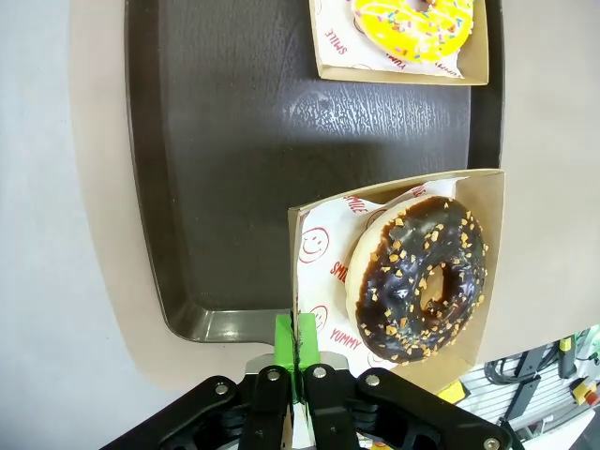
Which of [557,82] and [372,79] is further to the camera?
[557,82]

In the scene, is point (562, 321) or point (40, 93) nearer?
point (562, 321)

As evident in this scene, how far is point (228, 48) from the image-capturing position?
0.224 m

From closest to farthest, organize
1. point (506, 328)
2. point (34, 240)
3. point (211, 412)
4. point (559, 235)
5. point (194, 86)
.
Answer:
point (211, 412) → point (194, 86) → point (559, 235) → point (506, 328) → point (34, 240)

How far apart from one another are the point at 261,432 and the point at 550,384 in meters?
0.954

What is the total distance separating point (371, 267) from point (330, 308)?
35mm

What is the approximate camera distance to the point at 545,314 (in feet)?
1.147

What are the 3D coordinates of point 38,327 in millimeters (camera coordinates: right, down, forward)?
(-1321, 498, 1310)

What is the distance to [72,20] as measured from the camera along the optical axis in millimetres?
200

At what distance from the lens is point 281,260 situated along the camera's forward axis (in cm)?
28.8

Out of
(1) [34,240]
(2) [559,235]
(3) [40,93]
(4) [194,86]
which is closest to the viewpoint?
(4) [194,86]

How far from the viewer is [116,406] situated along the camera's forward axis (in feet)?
5.036

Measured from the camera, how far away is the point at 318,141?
25.4 cm

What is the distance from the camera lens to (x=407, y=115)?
0.249 metres

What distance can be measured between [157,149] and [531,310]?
44.0 centimetres

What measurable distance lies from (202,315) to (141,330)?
7.5cm

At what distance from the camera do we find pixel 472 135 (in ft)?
0.839

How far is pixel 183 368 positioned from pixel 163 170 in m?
0.214

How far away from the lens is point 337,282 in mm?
165

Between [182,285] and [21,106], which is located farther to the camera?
[21,106]

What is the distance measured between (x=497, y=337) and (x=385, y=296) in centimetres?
30.7

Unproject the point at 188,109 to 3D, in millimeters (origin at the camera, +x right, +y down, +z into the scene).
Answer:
(-84, -92, 238)

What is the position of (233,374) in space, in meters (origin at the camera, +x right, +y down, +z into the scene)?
(-0.070, 0.156, 0.338)
